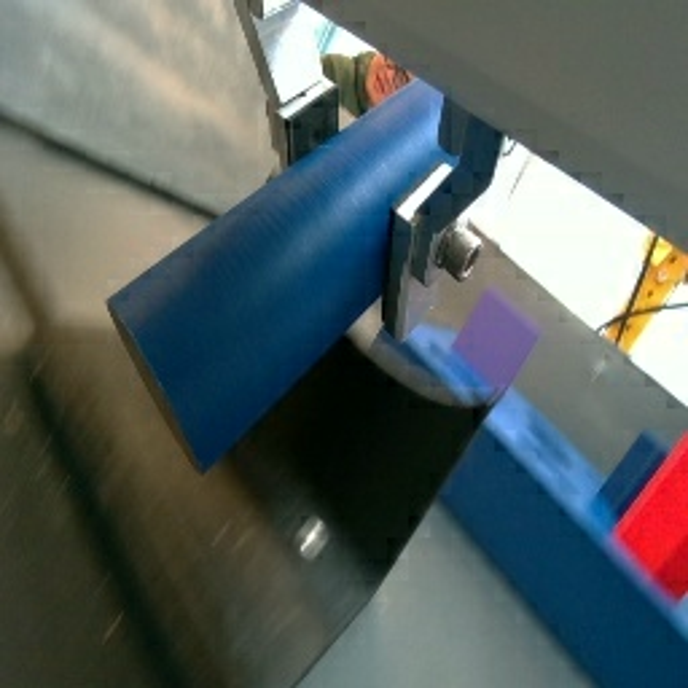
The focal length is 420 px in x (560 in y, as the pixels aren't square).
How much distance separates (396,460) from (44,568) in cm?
10.7

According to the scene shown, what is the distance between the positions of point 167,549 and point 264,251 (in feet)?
0.216

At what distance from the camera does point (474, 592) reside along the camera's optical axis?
0.213m

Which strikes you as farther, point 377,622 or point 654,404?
point 654,404

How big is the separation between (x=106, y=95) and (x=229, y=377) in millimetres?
270

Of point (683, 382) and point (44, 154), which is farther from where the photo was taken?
point (683, 382)

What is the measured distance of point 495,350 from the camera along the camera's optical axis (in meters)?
0.347

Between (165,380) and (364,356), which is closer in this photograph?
(165,380)

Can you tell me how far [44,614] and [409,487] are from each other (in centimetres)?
10.9

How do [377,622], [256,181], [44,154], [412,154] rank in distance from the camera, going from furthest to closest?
[256,181] > [44,154] > [377,622] > [412,154]

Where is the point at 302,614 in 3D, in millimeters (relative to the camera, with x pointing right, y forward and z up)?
(-10, 125, -61)

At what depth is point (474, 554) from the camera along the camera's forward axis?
0.241m

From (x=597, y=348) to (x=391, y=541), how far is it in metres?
0.463

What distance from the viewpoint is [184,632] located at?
0.100 m

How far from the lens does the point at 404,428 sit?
15.3 cm

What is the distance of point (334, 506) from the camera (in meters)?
0.166

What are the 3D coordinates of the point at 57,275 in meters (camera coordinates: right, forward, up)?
(-0.118, 0.176, 0.022)

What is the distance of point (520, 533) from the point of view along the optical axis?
239 millimetres

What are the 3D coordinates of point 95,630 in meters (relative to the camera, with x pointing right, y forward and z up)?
(-0.053, 0.092, -0.048)

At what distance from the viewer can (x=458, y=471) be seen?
0.256 meters

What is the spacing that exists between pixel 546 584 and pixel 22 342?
261mm

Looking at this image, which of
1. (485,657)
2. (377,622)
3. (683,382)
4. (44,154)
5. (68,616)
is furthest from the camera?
(683,382)

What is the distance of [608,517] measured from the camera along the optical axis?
27.9cm
